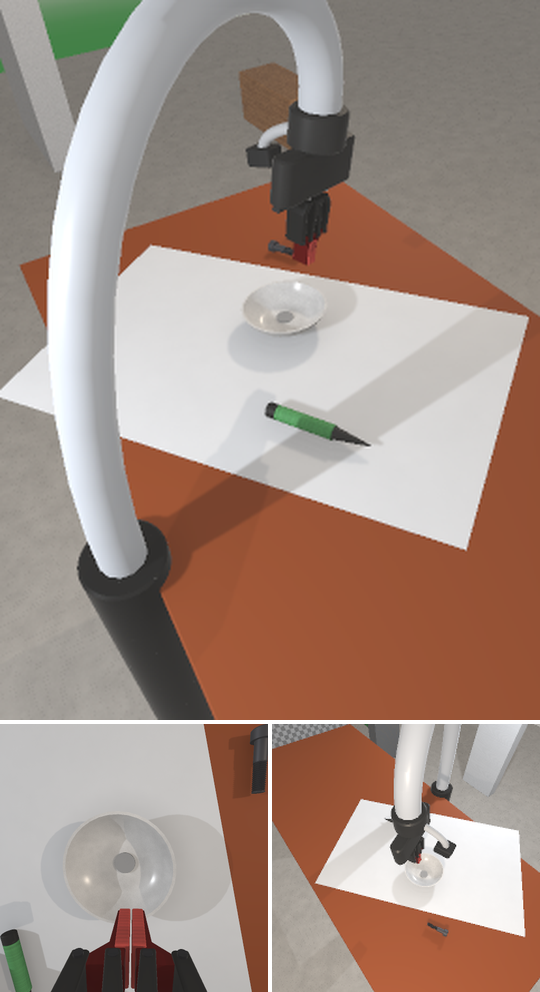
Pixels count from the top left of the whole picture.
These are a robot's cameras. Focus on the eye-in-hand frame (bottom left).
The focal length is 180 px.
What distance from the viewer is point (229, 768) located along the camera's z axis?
0.186 metres

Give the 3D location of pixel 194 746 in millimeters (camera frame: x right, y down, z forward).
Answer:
(62, -115, 186)

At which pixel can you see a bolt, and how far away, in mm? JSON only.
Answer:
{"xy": [261, 755], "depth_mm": 168}

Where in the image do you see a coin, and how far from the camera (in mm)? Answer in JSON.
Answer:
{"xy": [124, 862], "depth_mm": 209}

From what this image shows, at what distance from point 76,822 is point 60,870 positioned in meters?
0.064

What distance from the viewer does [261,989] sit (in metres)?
0.220

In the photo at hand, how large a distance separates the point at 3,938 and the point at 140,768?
26.7cm

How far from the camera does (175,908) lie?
0.711 ft

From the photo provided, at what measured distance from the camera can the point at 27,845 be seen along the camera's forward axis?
0.226 m

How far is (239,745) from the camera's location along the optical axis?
0.596ft

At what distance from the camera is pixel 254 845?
0.195 m

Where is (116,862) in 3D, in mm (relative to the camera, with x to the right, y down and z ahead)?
(-21, 6, 210)

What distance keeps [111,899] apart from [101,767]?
150 millimetres

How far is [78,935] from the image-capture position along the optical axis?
23.8cm

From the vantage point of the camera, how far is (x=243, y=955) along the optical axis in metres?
0.216

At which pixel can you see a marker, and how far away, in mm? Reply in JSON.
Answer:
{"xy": [16, 960], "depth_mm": 237}
